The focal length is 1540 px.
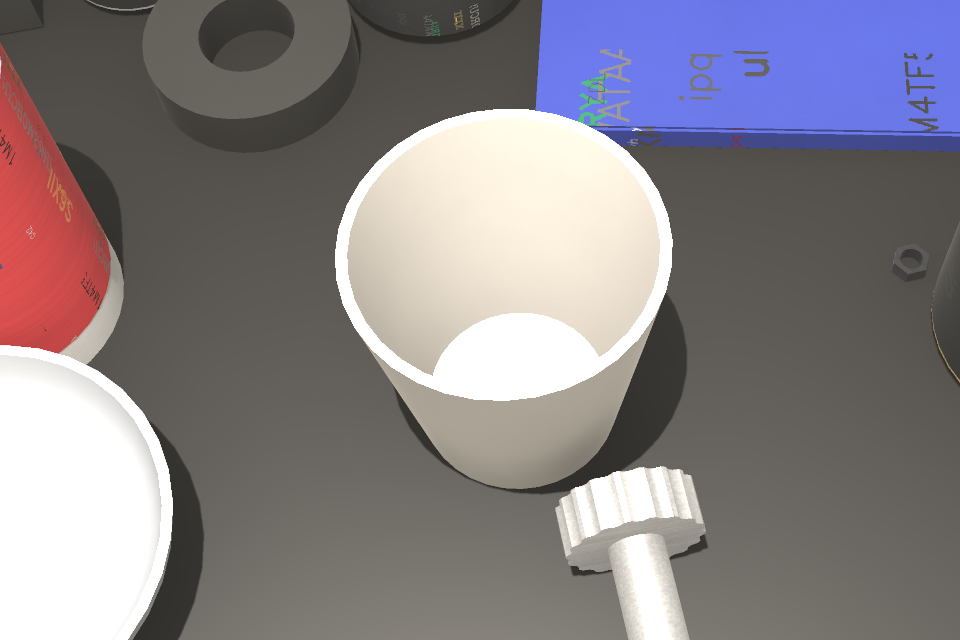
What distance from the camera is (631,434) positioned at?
44.9 cm

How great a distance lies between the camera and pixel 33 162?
406 millimetres

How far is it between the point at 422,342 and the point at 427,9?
0.400ft

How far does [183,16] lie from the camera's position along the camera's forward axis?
0.510 meters

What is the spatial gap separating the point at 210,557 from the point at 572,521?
0.108 meters

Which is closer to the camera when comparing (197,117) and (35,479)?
(35,479)

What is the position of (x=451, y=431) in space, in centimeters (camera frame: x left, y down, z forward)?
(0.7, 2.9, 39.8)

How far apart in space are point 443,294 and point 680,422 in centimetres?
7.9

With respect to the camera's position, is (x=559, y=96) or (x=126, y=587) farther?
(x=559, y=96)

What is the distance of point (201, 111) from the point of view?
49.1 cm

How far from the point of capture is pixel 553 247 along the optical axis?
1.433 feet

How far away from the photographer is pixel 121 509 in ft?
1.442

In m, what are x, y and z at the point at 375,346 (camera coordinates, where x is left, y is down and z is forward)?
(0.025, 0.006, 0.370)

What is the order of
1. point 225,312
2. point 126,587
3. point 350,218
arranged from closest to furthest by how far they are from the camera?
1. point 350,218
2. point 126,587
3. point 225,312

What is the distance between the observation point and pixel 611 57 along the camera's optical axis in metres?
0.502

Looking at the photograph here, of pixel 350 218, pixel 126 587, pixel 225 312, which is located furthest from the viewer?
pixel 225 312

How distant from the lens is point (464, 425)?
0.387m

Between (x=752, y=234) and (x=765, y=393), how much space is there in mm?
54

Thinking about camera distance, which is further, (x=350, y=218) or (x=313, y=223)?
(x=313, y=223)

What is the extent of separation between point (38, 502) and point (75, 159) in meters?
0.123

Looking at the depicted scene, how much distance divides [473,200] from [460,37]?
11.8 centimetres

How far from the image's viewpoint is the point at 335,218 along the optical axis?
1.611ft

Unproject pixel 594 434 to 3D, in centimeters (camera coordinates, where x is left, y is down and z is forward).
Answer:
(-3.1, 3.1, 41.8)
